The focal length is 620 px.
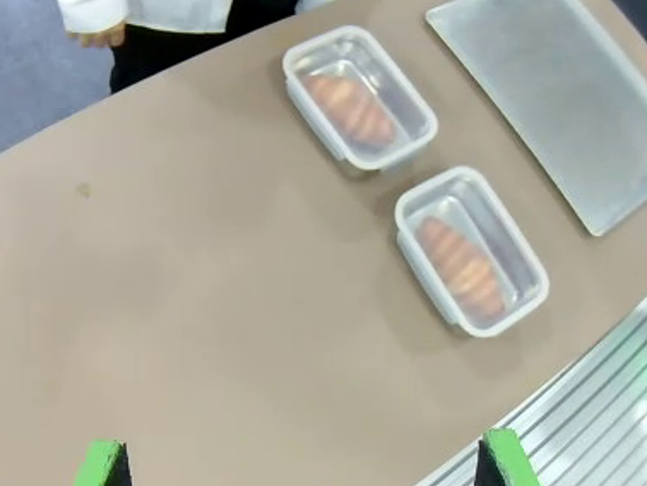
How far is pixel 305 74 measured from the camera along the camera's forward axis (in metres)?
0.799

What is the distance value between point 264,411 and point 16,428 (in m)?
0.278

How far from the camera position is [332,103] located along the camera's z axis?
80.0 cm

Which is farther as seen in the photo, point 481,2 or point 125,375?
point 481,2

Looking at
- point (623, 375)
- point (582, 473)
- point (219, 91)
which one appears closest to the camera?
point (219, 91)

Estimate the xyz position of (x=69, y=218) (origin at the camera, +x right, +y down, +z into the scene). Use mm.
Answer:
(-296, -32, 684)

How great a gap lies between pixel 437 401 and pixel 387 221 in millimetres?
225

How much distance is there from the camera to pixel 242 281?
0.701 m

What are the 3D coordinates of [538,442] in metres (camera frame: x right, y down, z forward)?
(0.318, 0.289, 0.844)

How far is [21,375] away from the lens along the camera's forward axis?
24.41 inches

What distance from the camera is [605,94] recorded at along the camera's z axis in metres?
0.907

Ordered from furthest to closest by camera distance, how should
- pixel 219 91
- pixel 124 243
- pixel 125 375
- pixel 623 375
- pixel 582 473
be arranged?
1. pixel 623 375
2. pixel 582 473
3. pixel 219 91
4. pixel 124 243
5. pixel 125 375

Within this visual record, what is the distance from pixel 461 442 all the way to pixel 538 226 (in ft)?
1.009

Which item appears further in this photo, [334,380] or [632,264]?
[632,264]

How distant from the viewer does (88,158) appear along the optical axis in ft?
2.338

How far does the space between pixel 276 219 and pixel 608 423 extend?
1.989ft

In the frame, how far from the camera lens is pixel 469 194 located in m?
0.758

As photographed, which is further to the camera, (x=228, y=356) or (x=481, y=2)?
(x=481, y=2)

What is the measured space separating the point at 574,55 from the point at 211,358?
730 millimetres

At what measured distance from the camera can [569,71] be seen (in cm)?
90.8

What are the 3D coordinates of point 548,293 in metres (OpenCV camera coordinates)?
(0.294, 0.063, 0.772)

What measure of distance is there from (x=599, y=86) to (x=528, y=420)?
534mm

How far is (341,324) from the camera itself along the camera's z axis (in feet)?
2.316
